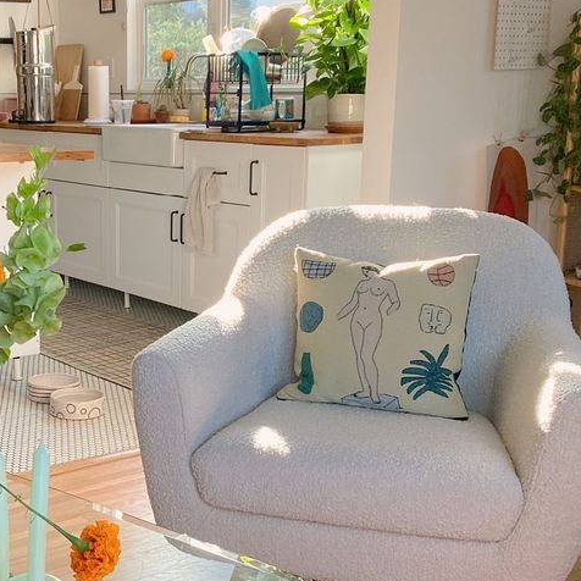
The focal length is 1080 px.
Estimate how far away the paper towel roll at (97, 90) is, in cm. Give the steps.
Opposite edges: (98, 64), (98, 123)
Actual size ≈ 32.0 cm
Apparent size = 123 - 64 = 59 px
Distance = focal length × actual size / apparent size = 1080 × 32.0 / 59 = 585.8 cm
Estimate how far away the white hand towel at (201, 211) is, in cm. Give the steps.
Opposite edges: (207, 167), (197, 253)
Actual size ≈ 36.2 cm
Apparent size = √((207 - 197)² + (253 - 167)²) = 87 px
Distance = focal length × actual size / apparent size = 1080 × 36.2 / 87 = 449.4 cm
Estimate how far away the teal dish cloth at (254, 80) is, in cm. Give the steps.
Opposite edges: (247, 49), (261, 110)
Actual size ≈ 25.8 cm
Apparent size = √((261 - 247)² + (110 - 49)²) = 63 px
Distance = focal length × actual size / apparent size = 1080 × 25.8 / 63 = 442.3 cm
